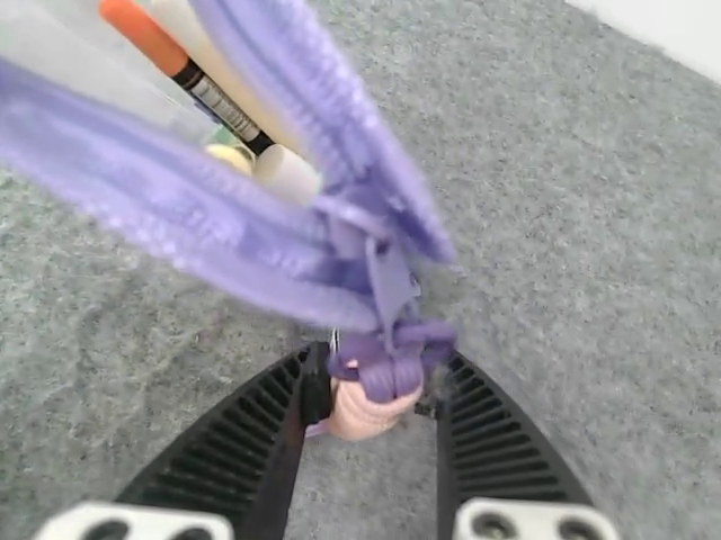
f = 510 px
Estimate the camera's range to the point at <318, 269>.
around 10.8 centimeters
Estimate the camera's range to the point at <644, 185>.
around 31.1 centimeters
Estimate the camera's range to the point at <690, 251>.
around 29.4 centimeters
